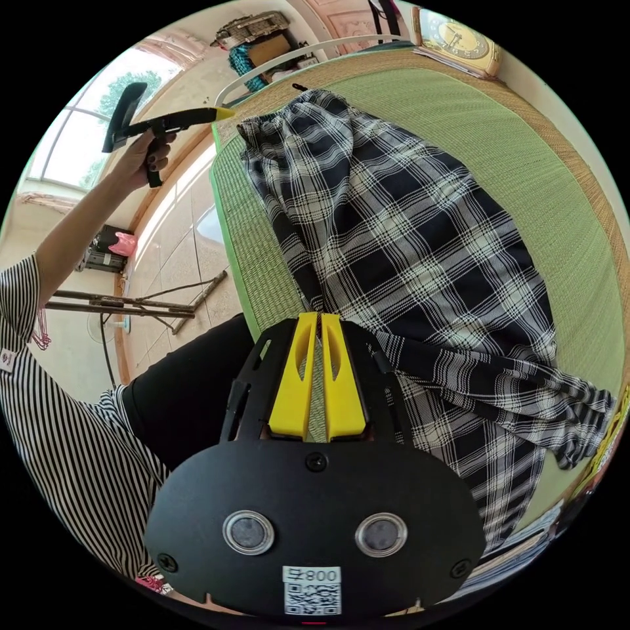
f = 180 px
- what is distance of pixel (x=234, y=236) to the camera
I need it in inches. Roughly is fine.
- Roughly 8 inches.
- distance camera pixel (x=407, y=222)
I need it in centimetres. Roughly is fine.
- Roughly 15 centimetres.
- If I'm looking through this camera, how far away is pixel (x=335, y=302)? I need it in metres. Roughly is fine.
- Roughly 0.17 metres.
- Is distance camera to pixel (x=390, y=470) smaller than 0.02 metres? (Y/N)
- N.
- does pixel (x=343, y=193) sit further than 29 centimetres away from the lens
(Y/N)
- N.
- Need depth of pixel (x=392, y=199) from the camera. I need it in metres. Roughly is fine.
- Roughly 0.16 metres.
